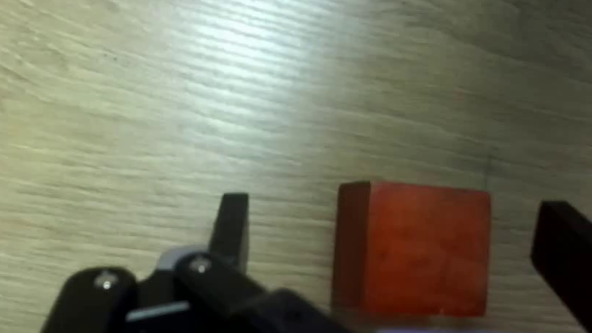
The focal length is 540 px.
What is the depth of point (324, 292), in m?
0.199
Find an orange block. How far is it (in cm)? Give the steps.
Location: (425, 250)
Edge pixels: (334, 251), (489, 259)
Span in pixels = √((489 - 334)² + (259 - 251)²) = 155 px
True span ≈ 5.2 cm
Distance from the camera = focal length × true span / span in pixels = 540 × 5.2 / 155 = 18.1 cm
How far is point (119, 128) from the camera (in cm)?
19.7
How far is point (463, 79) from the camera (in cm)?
21.5
